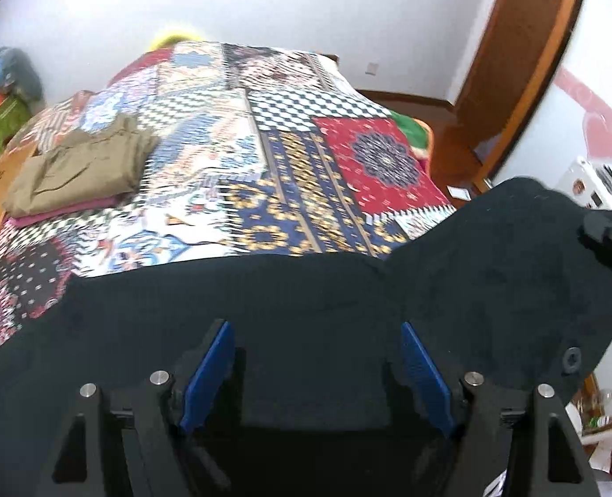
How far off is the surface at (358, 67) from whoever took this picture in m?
The camera is separated from the surface at (358, 67) by 1.496m.
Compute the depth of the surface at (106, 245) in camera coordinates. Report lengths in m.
The estimated depth of the surface at (106, 245) from the camera is 0.241m.
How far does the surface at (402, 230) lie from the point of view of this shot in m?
From where the picture was taken, the surface at (402, 230) is about 0.289m away.
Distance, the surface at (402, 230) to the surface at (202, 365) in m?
A string stretched from the surface at (402, 230) to the surface at (202, 365) would measure 0.261m.
